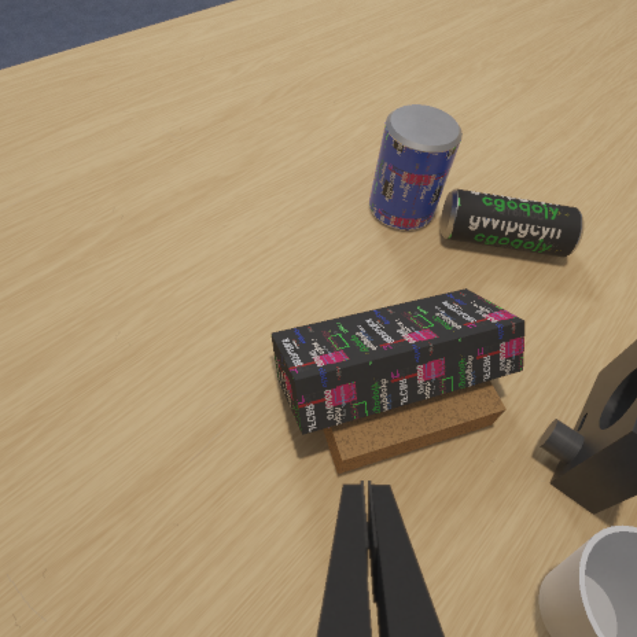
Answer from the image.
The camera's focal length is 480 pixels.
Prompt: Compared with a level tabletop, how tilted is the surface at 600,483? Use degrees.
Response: approximately 90 degrees

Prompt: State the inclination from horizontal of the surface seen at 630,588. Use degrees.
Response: approximately 81 degrees

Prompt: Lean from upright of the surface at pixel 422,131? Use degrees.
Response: approximately 90 degrees

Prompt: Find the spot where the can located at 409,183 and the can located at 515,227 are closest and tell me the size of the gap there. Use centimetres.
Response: approximately 0.6 cm

